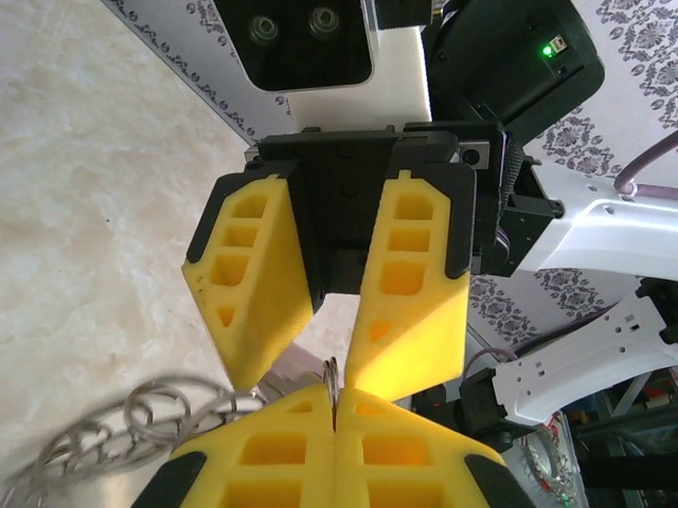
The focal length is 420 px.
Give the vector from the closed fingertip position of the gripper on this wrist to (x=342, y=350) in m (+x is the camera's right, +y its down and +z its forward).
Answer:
(0.013, 0.088, 0.452)

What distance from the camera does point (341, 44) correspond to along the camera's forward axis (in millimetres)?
122

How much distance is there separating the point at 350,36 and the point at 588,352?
424mm

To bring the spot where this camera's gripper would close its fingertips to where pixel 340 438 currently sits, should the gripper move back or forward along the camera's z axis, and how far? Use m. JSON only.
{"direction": "back", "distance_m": 0.025}

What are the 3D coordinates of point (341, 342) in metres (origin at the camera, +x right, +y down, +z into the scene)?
(0.013, 0.112, 0.553)

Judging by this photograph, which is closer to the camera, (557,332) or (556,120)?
(556,120)

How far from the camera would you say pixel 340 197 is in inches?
6.17

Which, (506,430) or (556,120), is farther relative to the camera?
(506,430)

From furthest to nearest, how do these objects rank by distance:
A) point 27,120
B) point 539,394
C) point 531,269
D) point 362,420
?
point 539,394, point 27,120, point 531,269, point 362,420

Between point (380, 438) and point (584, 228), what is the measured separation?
23.7cm

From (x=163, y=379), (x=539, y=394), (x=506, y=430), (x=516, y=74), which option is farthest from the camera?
(x=506, y=430)

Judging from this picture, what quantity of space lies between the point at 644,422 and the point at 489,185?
3824 millimetres

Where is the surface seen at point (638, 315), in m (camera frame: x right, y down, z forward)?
(0.282, 0.054, 0.380)

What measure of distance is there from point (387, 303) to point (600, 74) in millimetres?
172

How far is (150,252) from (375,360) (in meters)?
0.372

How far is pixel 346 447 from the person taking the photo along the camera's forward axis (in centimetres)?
6.7

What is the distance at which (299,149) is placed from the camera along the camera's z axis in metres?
0.150

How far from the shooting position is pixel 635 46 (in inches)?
20.79

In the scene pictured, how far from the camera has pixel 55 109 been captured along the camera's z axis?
0.413 m

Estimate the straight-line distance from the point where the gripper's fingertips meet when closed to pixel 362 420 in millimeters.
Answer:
20

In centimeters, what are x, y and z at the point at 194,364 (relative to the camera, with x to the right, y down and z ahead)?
(-12.8, 10.0, 38.6)

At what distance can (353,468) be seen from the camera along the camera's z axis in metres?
0.061

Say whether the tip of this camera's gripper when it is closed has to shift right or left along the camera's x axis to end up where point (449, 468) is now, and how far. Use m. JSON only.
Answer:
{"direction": "right", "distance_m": 0.016}

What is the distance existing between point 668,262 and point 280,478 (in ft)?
1.039

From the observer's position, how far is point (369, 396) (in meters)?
0.085

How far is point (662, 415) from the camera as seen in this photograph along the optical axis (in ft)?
9.609

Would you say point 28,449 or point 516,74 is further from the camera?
point 28,449
